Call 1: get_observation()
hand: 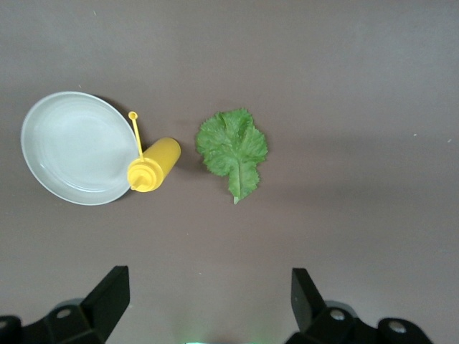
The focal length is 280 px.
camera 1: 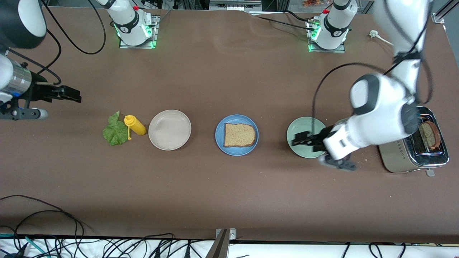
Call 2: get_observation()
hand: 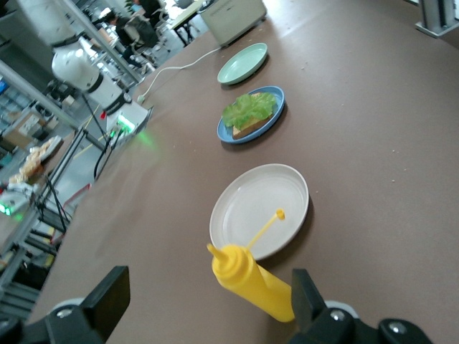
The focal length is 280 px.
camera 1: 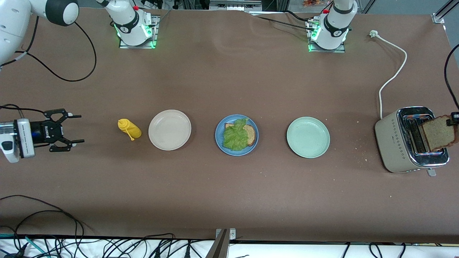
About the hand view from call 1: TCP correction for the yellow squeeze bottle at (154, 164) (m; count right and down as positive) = (-0.086, -0.047)
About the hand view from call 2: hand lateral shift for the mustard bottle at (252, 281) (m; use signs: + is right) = +0.035
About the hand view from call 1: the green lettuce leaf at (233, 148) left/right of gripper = right
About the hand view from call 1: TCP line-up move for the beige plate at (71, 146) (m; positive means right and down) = (-0.267, -0.069)
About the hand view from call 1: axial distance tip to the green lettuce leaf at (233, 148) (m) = 0.316
